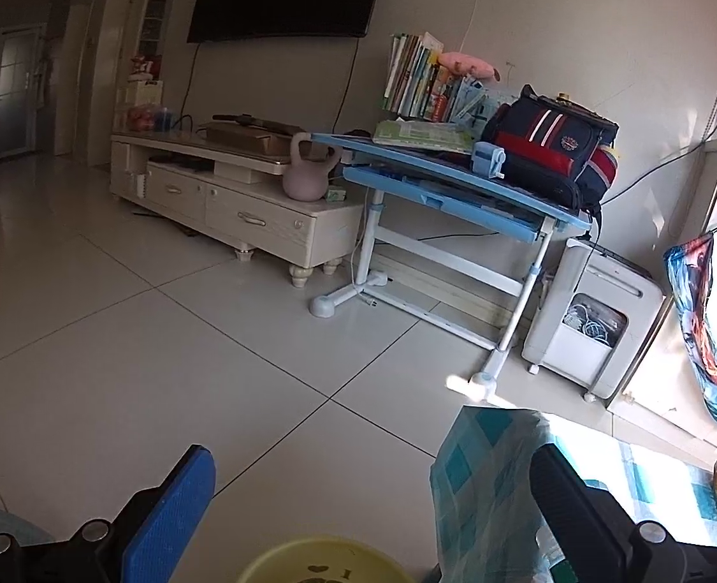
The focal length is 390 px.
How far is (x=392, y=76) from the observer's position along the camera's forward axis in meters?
1.183

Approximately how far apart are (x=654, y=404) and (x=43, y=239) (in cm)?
265.3

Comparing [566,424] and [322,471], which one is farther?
[322,471]

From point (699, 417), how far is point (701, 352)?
277 millimetres

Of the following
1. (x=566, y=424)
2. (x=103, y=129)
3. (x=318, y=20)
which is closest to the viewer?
(x=566, y=424)

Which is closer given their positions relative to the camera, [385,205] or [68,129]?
[385,205]

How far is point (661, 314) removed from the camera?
3.074 feet

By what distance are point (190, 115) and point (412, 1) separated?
1.432 m

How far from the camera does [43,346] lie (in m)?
0.871

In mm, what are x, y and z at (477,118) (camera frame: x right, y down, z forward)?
(390, -591, 1189)

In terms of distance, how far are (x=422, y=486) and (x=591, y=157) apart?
2.852 ft

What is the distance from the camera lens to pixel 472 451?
0.483m

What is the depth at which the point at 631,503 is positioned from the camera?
0.906ft

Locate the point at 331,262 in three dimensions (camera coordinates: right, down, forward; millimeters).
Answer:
(-108, -115, 1549)

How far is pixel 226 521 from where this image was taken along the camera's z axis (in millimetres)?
594

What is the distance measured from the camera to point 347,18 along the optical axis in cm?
132.2

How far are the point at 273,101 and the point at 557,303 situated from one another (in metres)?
1.509

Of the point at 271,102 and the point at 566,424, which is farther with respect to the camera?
the point at 271,102

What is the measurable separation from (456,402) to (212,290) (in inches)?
35.08

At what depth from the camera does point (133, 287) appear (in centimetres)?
123.6

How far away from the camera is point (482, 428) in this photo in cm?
47.4

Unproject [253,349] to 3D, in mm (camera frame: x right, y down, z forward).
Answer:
(-294, 159, 1067)

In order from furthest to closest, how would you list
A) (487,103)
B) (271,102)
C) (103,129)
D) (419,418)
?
(103,129) > (271,102) > (487,103) > (419,418)
